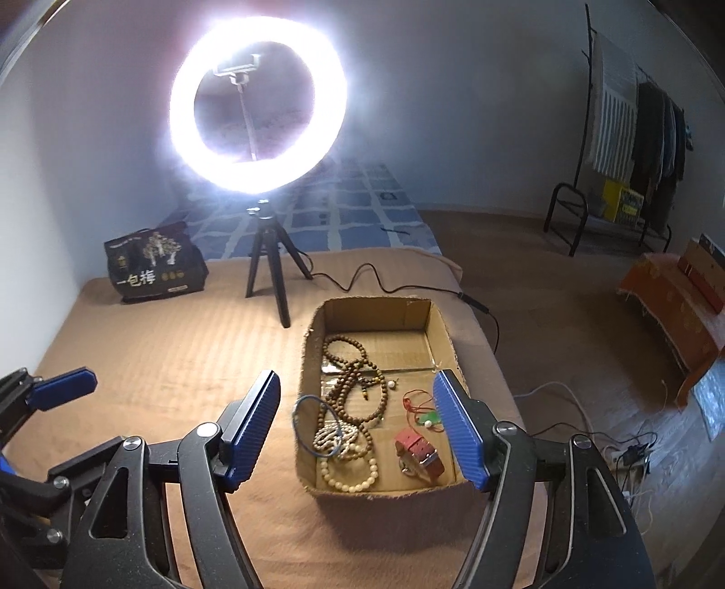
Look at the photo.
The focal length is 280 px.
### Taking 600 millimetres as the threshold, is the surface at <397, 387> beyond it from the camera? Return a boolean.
false

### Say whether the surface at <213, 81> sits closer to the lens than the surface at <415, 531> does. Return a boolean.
false

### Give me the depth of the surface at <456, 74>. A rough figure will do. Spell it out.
one thousand one hundred nineteen millimetres

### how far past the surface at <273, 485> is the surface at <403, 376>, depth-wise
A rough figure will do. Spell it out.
one hundred ten millimetres

